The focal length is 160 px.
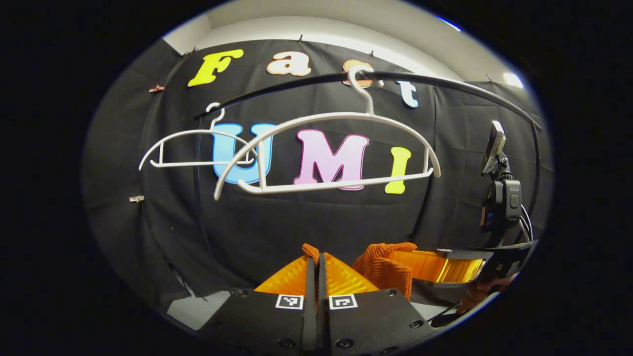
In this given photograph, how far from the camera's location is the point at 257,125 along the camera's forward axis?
0.622m

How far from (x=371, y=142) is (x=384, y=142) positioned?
0.088m

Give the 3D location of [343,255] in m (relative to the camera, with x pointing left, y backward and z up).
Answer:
(-0.156, -0.784, -0.478)

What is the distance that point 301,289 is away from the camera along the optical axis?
0.077 metres

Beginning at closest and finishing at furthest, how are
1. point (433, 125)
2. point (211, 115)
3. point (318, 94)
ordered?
point (211, 115)
point (318, 94)
point (433, 125)

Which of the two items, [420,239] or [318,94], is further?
[420,239]

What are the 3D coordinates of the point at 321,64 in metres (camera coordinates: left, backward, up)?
(-0.032, -0.657, 0.744)

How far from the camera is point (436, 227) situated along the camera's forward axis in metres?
0.840

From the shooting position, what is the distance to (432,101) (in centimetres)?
83.2

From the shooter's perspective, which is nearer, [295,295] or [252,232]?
[295,295]

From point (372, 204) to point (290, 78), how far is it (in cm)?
84.8

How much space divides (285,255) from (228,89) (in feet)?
3.267

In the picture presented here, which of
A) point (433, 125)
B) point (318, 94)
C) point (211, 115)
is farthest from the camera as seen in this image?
point (433, 125)

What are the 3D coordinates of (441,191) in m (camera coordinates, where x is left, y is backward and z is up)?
(-0.878, -0.845, -0.083)

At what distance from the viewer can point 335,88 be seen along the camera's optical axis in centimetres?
69.5

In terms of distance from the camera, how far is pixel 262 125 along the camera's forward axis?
62.5 centimetres

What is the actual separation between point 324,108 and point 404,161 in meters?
0.556

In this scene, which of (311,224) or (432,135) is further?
(432,135)

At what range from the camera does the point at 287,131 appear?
0.641 m

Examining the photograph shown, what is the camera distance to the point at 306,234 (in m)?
0.710

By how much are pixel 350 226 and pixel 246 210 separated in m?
0.507

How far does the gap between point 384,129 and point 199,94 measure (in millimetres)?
1008

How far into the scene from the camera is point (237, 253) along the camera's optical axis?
0.671 meters
